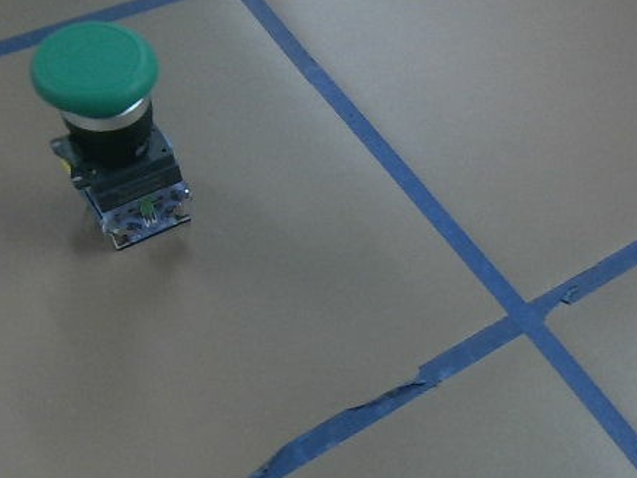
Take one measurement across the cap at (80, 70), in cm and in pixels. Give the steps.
Real span ≈ 3.8 cm
Edges: (31, 70), (157, 70)
Apparent span = 157 − 31 = 126 px
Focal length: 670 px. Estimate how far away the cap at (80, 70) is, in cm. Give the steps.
Distance from the camera = focal length × real span ÷ apparent span = 670 × 3.8 ÷ 126 = 20.2 cm
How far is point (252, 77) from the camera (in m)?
0.319
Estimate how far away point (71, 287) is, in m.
0.259
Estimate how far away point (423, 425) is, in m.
0.251
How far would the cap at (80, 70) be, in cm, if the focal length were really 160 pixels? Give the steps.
Distance from the camera = focal length × real span ÷ apparent span = 160 × 3.8 ÷ 126 = 4.8 cm
